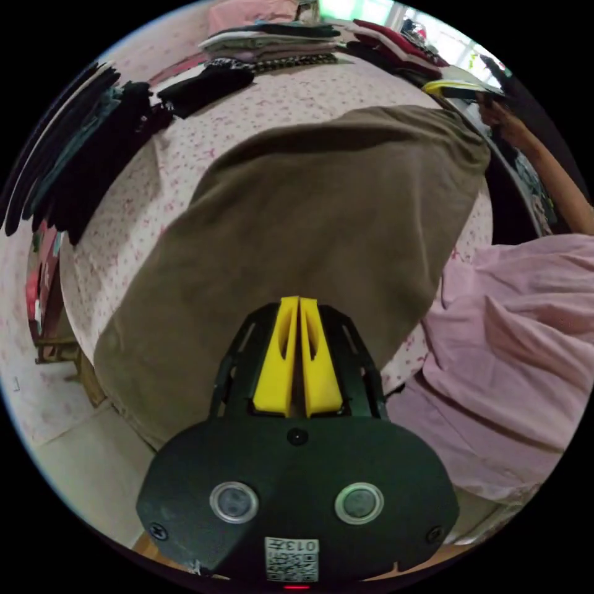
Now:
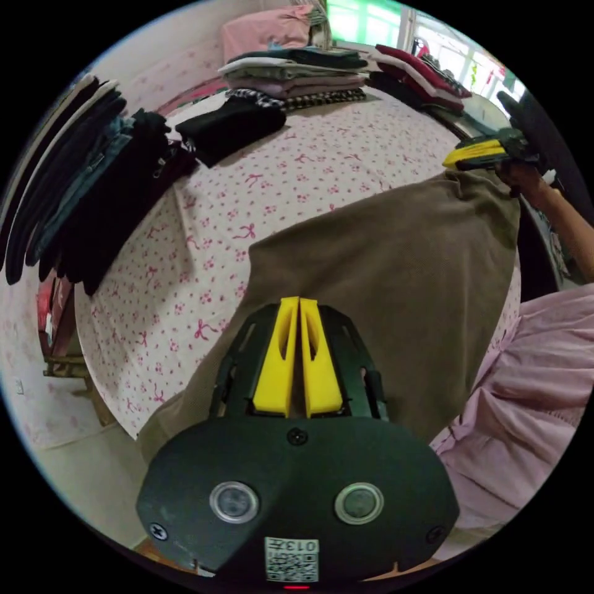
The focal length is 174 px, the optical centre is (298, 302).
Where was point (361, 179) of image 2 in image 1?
[312, 112]
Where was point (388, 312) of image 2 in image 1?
[325, 192]
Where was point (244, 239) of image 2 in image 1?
[205, 160]
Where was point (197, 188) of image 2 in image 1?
[172, 134]
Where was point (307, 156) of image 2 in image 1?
[267, 100]
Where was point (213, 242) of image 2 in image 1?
[180, 167]
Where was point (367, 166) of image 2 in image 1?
[321, 104]
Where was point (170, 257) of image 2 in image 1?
[144, 185]
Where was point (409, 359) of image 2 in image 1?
[354, 236]
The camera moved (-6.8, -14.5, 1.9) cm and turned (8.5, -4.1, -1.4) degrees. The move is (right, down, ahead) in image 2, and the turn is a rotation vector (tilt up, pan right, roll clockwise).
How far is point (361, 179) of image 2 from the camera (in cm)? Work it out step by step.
In image 1: (312, 112)
Lens distortion: too large to triangulate
Depth by eye ≈ 30.7 cm
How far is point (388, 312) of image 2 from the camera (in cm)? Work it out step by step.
In image 1: (325, 192)
Lens distortion: too large to triangulate
Depth by eye ≈ 23.5 cm
